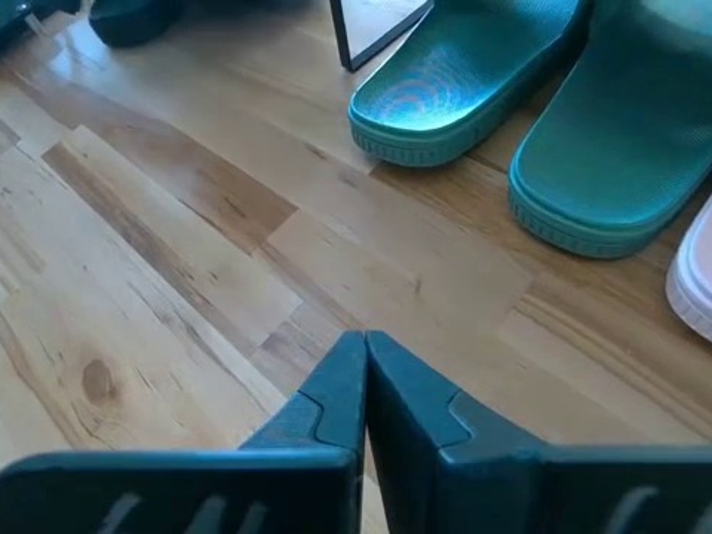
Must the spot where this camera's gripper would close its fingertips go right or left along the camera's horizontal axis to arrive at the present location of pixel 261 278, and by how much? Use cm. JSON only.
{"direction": "left", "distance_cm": 5.8}

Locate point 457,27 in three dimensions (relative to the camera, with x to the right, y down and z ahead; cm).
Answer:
(6.8, -16.1, 32.9)

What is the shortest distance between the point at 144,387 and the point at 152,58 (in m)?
0.323

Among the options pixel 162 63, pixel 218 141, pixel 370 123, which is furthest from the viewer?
pixel 162 63

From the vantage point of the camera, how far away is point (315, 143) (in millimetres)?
334

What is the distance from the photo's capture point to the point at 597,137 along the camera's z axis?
262 millimetres

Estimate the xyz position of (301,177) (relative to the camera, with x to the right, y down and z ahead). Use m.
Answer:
(-0.036, -0.059, 0.318)

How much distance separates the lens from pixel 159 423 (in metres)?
0.241

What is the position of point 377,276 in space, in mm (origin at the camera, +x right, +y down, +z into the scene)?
(11, 5, 269)

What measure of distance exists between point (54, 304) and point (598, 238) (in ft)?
1.038

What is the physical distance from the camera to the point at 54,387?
0.860ft

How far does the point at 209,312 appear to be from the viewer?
27.3cm

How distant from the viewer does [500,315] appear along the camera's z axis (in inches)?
9.69

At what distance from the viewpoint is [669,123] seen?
26.1cm

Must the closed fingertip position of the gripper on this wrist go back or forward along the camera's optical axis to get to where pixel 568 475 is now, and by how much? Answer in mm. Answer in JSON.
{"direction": "back", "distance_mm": 73}

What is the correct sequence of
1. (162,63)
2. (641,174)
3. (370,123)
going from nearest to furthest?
(641,174)
(370,123)
(162,63)

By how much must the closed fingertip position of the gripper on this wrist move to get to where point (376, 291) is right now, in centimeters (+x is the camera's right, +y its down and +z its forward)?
(0.8, -0.6, 15.5)

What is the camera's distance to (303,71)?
380mm

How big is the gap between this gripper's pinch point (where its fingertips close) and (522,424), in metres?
0.138

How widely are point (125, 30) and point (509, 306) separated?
42.6 cm

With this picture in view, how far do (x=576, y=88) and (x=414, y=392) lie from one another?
26.6 cm

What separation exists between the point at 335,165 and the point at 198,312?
0.130 meters

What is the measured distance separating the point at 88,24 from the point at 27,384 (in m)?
0.409

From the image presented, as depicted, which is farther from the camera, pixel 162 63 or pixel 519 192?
pixel 162 63

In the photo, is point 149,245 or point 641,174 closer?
point 641,174

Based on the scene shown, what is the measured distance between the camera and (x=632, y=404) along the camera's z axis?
0.216 meters
